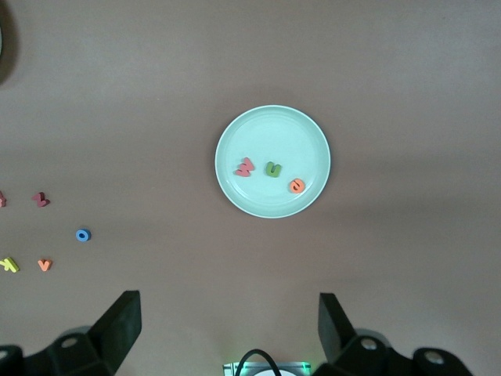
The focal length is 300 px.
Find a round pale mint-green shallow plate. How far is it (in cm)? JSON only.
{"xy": [279, 135], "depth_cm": 52.8}
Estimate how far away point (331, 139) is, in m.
0.53
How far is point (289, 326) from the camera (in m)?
0.64
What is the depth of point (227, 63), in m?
0.50
